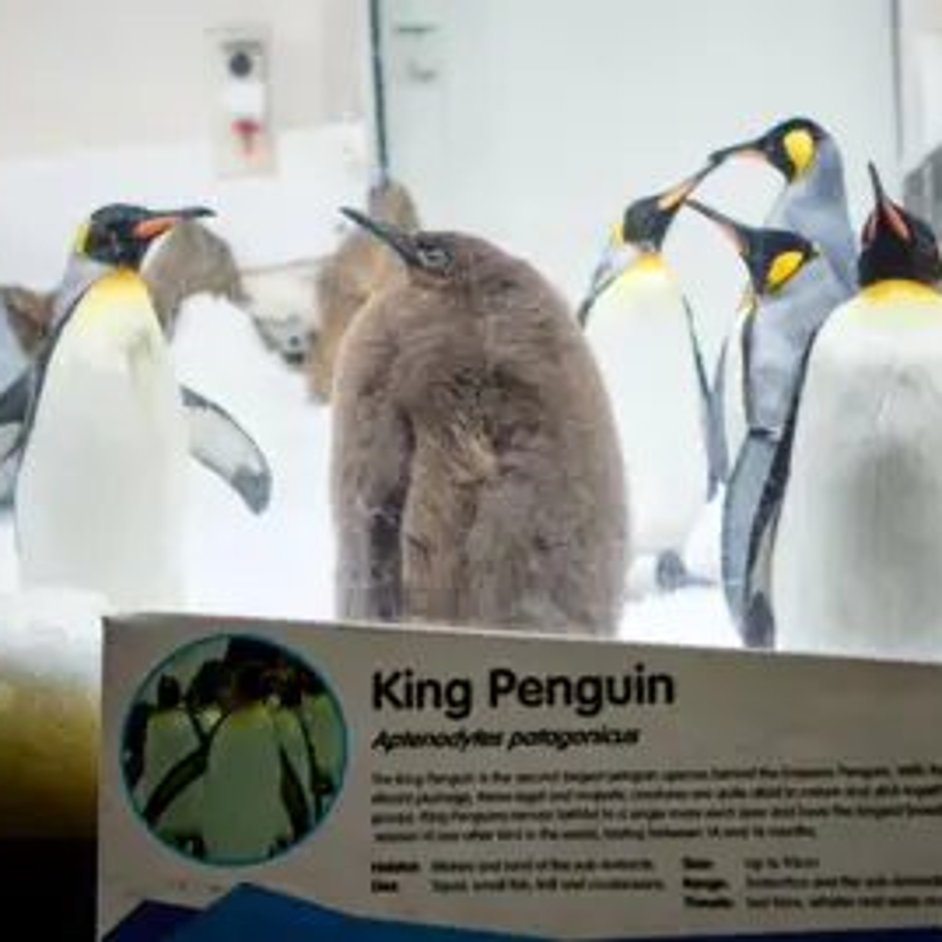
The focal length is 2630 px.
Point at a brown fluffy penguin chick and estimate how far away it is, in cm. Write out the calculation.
Position in the image: (474, 449)
Opposite edges: (432, 232), (513, 628)
Span in pixels = √((513 − 432)² + (628 − 232)²) = 404 px
Real span ≈ 67.4 cm
Distance = focal length × real span ÷ span in pixels = 2630 × 67.4 ÷ 404 = 438.8 cm
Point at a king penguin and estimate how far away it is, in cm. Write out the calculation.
Position in the image: (901, 481)
Opposite edges: (870, 166), (908, 656)
Span in pixels = √((908 − 870)² + (656 − 166)²) = 491 px
Real span ≈ 81.4 cm
Distance = focal length × real span ÷ span in pixels = 2630 × 81.4 ÷ 491 = 436.0 cm
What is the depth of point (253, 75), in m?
4.445
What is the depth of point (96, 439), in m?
4.558
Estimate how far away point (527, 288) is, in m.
4.415
